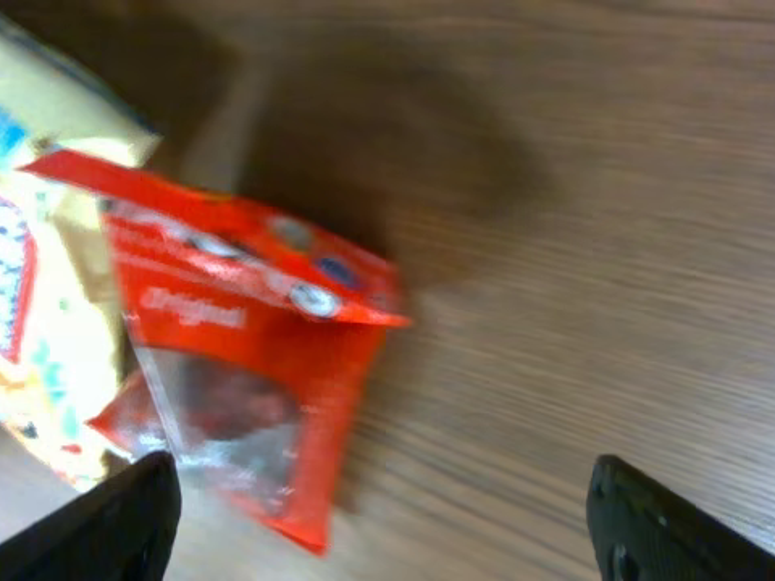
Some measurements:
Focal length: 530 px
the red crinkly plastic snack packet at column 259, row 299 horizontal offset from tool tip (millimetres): 39 to the left
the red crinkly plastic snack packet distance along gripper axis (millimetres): 79
